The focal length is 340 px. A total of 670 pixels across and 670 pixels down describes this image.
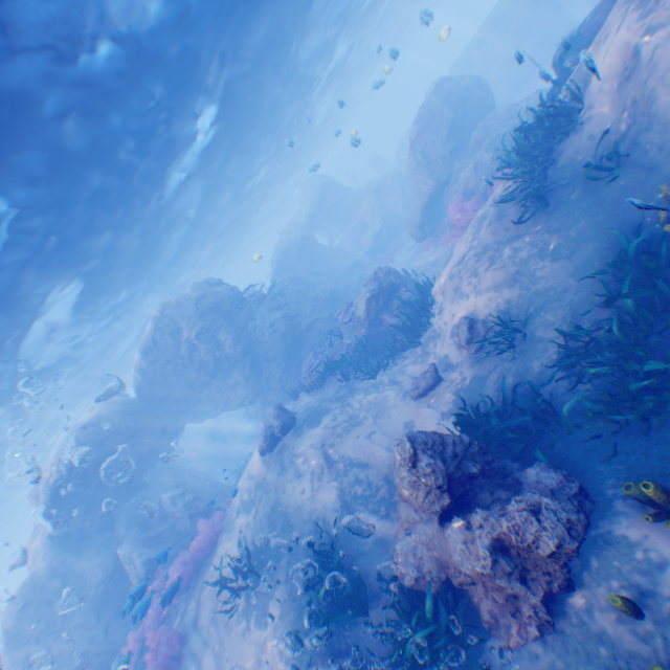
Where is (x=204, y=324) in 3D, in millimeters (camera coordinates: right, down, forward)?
(-6973, -588, 17922)

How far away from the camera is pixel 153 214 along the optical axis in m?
16.8

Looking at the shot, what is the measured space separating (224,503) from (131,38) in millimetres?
16990

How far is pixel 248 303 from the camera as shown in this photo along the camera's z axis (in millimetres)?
20984

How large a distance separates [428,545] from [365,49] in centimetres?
3893

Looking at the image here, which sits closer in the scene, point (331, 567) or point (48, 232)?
point (331, 567)

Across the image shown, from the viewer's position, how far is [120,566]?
1329 centimetres

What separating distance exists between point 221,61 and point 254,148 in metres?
10.2

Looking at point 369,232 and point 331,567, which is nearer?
point 331,567

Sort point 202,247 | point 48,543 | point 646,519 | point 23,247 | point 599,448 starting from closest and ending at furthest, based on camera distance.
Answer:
1. point 646,519
2. point 599,448
3. point 23,247
4. point 48,543
5. point 202,247

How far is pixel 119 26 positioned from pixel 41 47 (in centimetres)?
220

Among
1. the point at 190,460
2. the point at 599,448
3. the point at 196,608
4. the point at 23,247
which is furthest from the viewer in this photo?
the point at 190,460

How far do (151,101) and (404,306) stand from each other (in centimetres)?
1159

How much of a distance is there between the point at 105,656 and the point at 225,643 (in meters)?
6.39

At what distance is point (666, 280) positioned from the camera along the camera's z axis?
6031mm

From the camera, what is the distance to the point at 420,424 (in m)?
9.33

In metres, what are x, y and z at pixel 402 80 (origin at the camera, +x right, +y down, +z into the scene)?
(15.66, -59.12, 77.69)

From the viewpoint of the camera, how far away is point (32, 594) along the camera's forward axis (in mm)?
12422

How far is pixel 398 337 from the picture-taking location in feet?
44.3

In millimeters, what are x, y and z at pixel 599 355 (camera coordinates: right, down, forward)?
(5009, 387, 6348)

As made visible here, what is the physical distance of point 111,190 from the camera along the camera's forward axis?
12602mm

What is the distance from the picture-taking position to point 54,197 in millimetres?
10438

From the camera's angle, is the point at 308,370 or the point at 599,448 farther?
the point at 308,370
